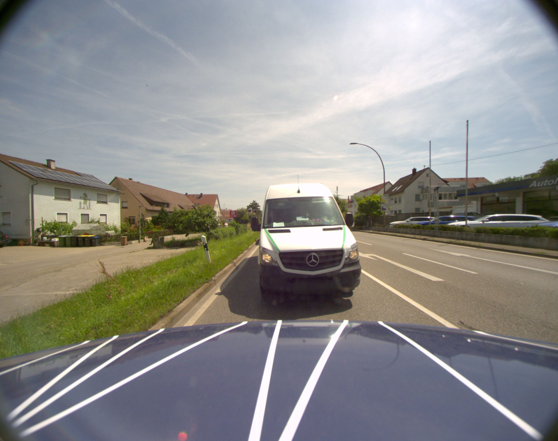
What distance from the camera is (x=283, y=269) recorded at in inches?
132

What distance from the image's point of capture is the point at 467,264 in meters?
6.67

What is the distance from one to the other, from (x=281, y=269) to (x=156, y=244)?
1658 cm

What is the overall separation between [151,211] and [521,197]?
50526mm

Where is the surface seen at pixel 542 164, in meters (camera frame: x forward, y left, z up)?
(34.46, -46.13, 10.26)

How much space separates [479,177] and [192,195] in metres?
97.9

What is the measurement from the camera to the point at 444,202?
35632mm

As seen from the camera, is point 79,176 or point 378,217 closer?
point 378,217

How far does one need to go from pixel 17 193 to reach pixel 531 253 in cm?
3760

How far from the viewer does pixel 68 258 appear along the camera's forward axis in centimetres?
1367

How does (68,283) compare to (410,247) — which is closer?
(68,283)

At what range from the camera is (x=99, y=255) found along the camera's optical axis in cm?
1428

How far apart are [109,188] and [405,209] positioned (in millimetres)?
52450

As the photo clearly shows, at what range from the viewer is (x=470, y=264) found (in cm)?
658

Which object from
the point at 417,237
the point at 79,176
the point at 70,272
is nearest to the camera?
the point at 70,272

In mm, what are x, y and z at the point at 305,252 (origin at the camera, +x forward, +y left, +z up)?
(3297, -433, -500)

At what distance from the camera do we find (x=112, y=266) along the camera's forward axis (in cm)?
1015

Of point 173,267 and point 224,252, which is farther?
point 224,252

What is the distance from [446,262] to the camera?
7.12 metres

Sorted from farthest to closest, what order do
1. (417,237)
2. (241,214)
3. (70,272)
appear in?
1. (241,214)
2. (417,237)
3. (70,272)

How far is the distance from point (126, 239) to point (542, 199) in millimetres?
41895

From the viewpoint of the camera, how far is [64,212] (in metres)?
22.1

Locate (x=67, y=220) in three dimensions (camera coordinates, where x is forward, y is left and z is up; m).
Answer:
(22.51, 24.47, 0.24)
